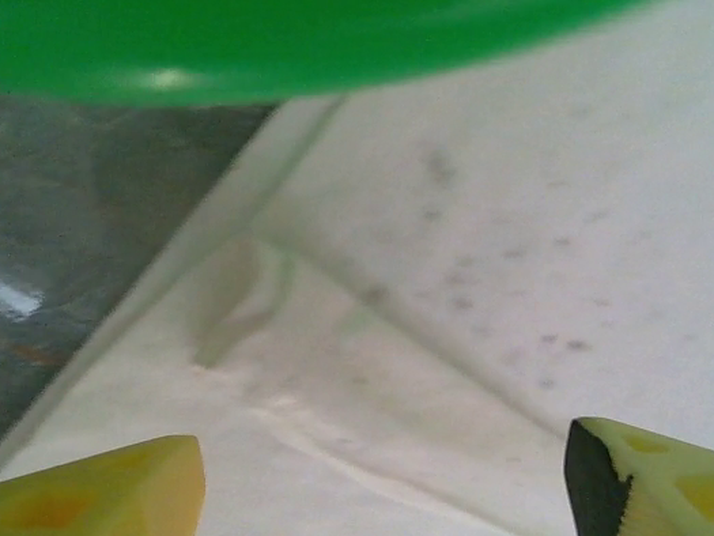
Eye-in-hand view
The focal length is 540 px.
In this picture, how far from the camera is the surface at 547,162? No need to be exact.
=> The surface at 547,162 sits about 0.14m away.
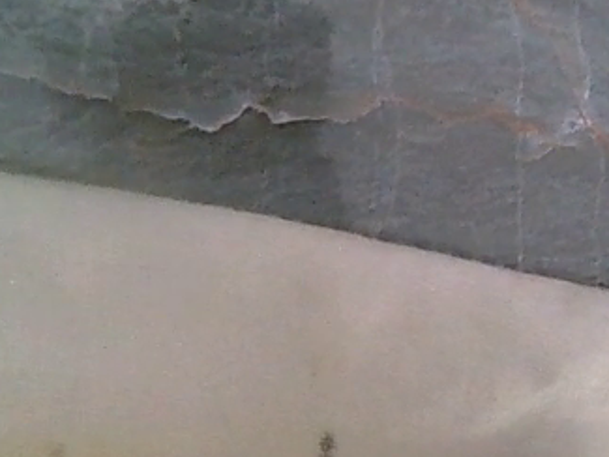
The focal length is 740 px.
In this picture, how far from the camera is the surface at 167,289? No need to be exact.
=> The surface at 167,289 sits about 0.09m away.
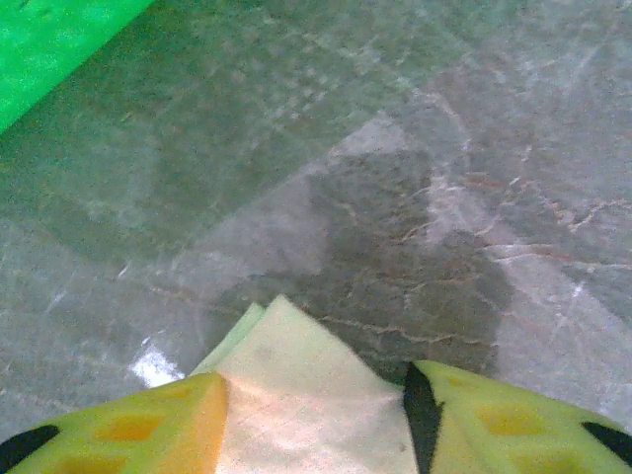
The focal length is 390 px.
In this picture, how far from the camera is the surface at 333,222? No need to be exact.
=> The surface at 333,222 sits about 0.09m away.
